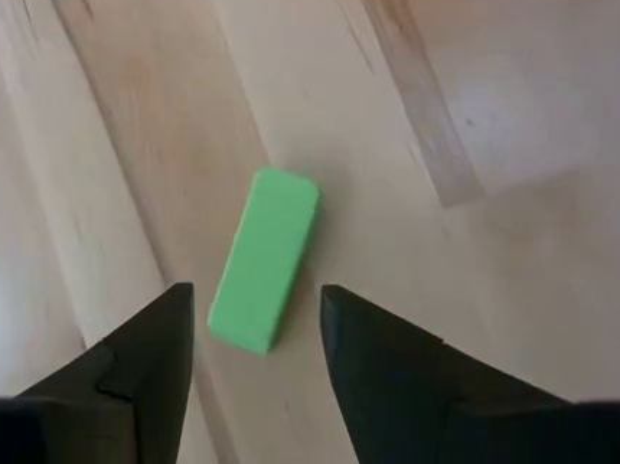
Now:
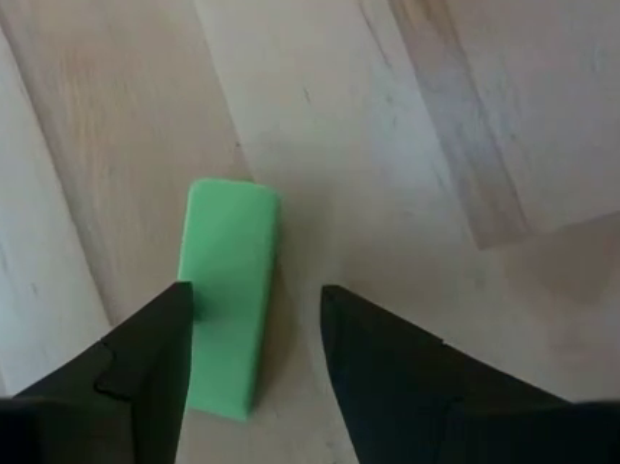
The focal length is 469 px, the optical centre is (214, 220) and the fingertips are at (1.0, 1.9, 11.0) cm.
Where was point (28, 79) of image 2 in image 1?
[94, 87]
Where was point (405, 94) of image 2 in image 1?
[386, 91]
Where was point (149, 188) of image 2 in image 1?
[190, 170]
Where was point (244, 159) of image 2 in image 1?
[264, 148]
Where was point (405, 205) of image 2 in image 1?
[390, 178]
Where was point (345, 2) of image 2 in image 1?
[336, 20]
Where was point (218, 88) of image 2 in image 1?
[242, 92]
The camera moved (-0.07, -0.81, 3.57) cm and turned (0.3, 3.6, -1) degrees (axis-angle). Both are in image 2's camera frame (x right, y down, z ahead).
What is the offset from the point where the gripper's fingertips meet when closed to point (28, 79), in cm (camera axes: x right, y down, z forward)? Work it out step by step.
Same point in image 1: (94, 87)
Lens distortion: small
Without the rotation = (94, 87) rotated by (-0.3, -3.6, 1) degrees = (65, 85)
Shift in x = 65 - 28 = 37 px
Pixels from centre = 65 - 214 = -149 px
Depth = (focal length * move right - pixels from centre * move ahead) / shift = (469 * (-0.07) - (-149) * 3.57) / 37 = (-32.83 - (-531.93)) / 37 = 499.1 / 37 = 13.5 cm
Right of the camera = (x - centre x) * depth / focal length = (28 - 214) * 13.5 / 469 = -5.4 cm
Down from the camera = (y - centre y) * depth / focal length = (79 - 220) * 13.5 / 469 = -4.1 cm
From the fingertips = (right, down, depth) - fingertips = (-5.4, -4.1, 13.5) - (1.0, 1.9, 11.0) = (-6.4, -6.0, 2.5) cm
Would the fingertips close on that exact spot? no
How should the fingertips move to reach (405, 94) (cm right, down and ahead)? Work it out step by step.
Same point in image 1: (386, 91)
Lens distortion: small
Without the rotation = (386, 91) rotated by (-0.3, -3.6, 1) degrees = (355, 99)
Shift in x = 355 - 405 = -50 px
Pixels from centre = 355 - 214 = 141 px
Depth = (focal length * move right - pixels from centre * move ahead) / shift = (469 * (-0.07) - 141 * 3.57) / (-50) = (-32.83 - 503.37) / (-50) = -536.2 / (-50) = 10.7 cm
Right of the camera = (x - centre x) * depth / focal length = (405 - 214) * 10.7 / 469 = 4.4 cm
Down from the camera = (y - centre y) * depth / focal length = (94 - 220) * 10.7 / 469 = -2.9 cm
From the fingertips = (right, down, depth) - fingertips = (4.4, -2.9, 10.7) - (1.0, 1.9, 11.0) = (3.4, -4.8, -0.3) cm
Would the fingertips close on that exact spot? no
